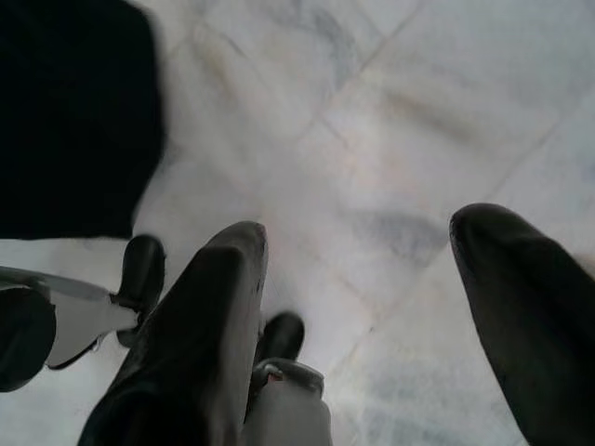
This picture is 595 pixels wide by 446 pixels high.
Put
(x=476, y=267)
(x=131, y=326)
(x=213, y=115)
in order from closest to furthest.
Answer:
(x=476, y=267)
(x=131, y=326)
(x=213, y=115)

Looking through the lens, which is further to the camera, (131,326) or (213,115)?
(213,115)

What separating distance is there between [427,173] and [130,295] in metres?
0.542

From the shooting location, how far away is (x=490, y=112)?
2.208ft

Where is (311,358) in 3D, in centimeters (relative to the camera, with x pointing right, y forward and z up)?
(2.8, 64.9, -24.2)

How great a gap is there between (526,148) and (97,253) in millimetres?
790

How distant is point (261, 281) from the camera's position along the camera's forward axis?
10.2cm

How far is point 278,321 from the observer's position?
639 mm

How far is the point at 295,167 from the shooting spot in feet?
2.163

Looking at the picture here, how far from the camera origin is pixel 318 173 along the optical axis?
660 mm

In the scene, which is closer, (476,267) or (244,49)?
(476,267)

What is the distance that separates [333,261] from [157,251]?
0.993ft

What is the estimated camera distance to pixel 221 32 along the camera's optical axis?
65.9 cm

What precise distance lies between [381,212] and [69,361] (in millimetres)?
503

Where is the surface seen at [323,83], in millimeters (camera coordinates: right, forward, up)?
(50, 663, 240)

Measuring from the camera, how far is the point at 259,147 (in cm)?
65.8

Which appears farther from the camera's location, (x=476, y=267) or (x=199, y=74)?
(x=199, y=74)

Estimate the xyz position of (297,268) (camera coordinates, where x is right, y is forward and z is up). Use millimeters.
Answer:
(3, 655, -86)

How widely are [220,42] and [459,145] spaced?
0.463 m

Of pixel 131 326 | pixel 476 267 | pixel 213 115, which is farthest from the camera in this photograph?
pixel 213 115

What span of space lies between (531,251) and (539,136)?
0.740m

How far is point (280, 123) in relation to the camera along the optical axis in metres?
0.660

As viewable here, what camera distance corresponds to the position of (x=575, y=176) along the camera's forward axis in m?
0.680
